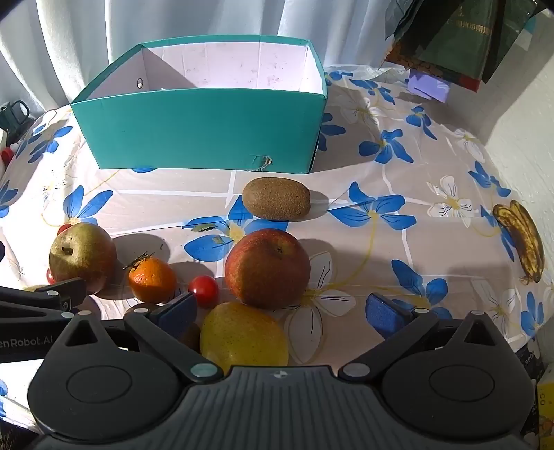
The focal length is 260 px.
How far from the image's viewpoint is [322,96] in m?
0.213

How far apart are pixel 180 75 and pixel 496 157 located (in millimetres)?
646

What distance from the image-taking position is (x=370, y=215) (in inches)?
11.00

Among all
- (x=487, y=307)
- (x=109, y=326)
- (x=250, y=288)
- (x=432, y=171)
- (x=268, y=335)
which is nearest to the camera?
(x=109, y=326)

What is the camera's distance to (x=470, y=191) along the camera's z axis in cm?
33.1

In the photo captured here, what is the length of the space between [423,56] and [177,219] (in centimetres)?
42.7

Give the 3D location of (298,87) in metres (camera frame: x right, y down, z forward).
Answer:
(0.031, -0.251, 0.393)

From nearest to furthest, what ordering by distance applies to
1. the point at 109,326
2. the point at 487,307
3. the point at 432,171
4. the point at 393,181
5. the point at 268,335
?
the point at 109,326 < the point at 268,335 < the point at 487,307 < the point at 393,181 < the point at 432,171

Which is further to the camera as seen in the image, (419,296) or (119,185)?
(119,185)

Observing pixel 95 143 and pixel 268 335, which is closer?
pixel 268 335

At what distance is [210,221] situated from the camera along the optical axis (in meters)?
0.257

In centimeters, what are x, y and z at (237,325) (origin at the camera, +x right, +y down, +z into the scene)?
(-2.8, 6.1, 16.1)

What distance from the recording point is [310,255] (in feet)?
0.812

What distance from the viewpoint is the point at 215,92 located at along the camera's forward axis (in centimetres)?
20.5

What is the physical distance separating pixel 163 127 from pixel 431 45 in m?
0.394

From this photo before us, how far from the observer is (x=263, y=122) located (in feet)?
0.777

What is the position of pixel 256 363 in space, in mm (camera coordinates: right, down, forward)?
(-15, 82, 148)

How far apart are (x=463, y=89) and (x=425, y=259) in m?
0.480

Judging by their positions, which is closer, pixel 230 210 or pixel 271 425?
pixel 271 425

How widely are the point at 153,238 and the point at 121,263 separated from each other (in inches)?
1.72

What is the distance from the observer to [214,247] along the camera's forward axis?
0.242 metres

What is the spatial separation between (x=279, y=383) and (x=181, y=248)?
211mm

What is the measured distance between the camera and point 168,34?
13.71 inches
